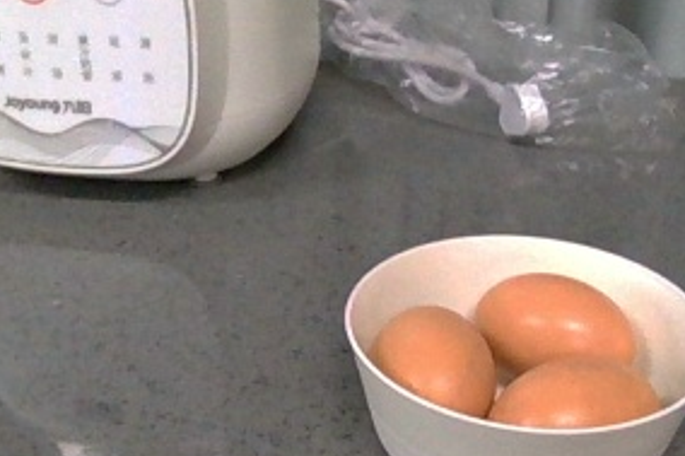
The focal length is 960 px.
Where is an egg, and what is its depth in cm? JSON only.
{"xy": [430, 351], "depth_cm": 30.8}
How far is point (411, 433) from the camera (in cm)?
29.3
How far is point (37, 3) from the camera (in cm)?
44.1
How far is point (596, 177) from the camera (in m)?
0.536
